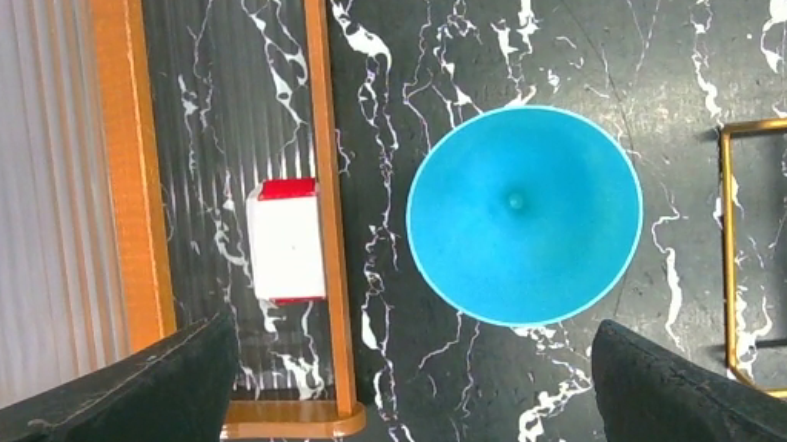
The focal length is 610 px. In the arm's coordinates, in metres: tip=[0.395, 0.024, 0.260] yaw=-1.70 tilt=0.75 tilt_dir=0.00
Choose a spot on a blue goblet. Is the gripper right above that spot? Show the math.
Blue goblet: pixel (524, 215)
Where the gripper would land: (439, 276)
Error right in the picture ≈ 0.037 m
Error up in the picture ≈ 0.018 m
Picture right, in the arm's axes = (cos(yaw), sin(yaw)) = (cos(-1.70), sin(-1.70)) = (-0.129, -0.992)
Picture up, in the arm's axes = (-sin(yaw), cos(yaw)) = (0.992, -0.129)
Move = error right × picture right + error up × picture up = 0.037 × (-0.129, -0.992) + 0.018 × (0.992, -0.129) = (0.013, -0.039) m
Goal = tip + move = (0.395, 0.024) + (0.013, -0.039) = (0.408, -0.015) m
Distance to move = √(0.013² + (-0.039)²) = 0.041 m
Lined up (within 0.02 m)? 0.041 ≥ 0.02, so no
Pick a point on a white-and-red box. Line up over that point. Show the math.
White-and-red box: pixel (288, 243)
Where the gripper would land: (439, 276)
Error right in the picture ≈ -0.108 m
Error up in the picture ≈ -0.004 m
Picture right, in the arm's axes = (cos(yaw), sin(yaw)) = (cos(-1.70), sin(-1.70)) = (-0.129, -0.992)
Picture up, in the arm's axes = (-sin(yaw), cos(yaw)) = (0.992, -0.129)
Move = error right × picture right + error up × picture up = -0.108 × (-0.129, -0.992) + (-0.004) × (0.992, -0.129) = (0.010, 0.108) m
Goal = tip + move = (0.395, 0.024) + (0.010, 0.108) = (0.405, 0.132) m
Distance to move = √(0.010² + 0.108²) = 0.108 m
Lined up already (within 0.02 m)? 0.108 ≥ 0.02, so no
